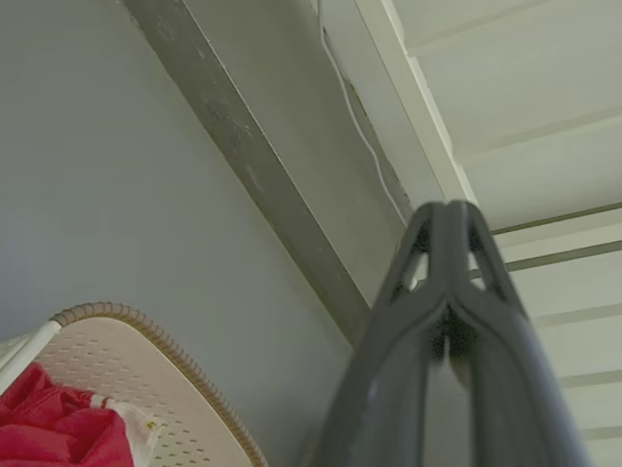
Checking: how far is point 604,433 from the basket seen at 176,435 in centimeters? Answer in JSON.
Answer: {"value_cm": 107.3}
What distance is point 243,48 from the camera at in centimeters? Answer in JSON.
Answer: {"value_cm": 76.9}
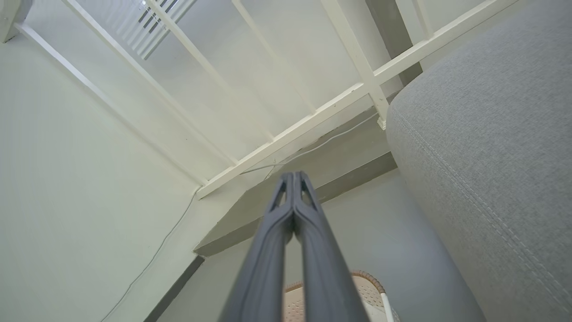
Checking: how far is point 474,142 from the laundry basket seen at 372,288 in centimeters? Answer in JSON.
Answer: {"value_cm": 30.2}
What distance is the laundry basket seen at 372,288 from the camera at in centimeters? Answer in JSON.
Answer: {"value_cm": 38.8}
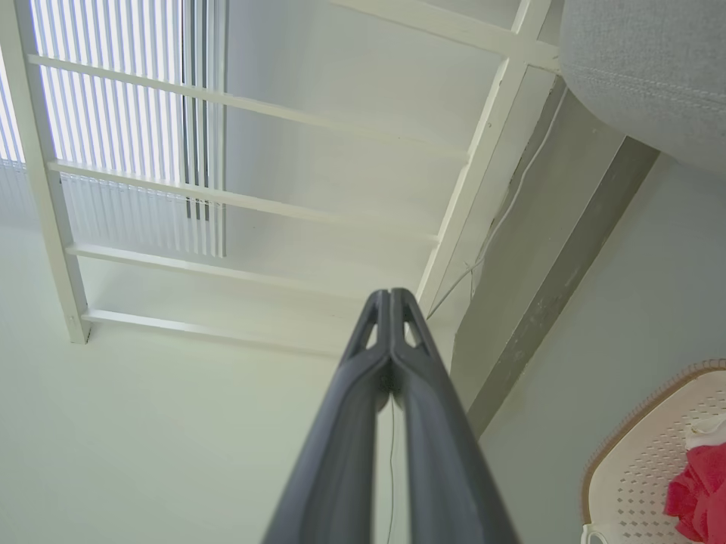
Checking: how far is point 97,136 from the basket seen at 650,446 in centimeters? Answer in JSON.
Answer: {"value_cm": 112.7}
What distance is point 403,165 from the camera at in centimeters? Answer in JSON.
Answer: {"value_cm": 98.7}
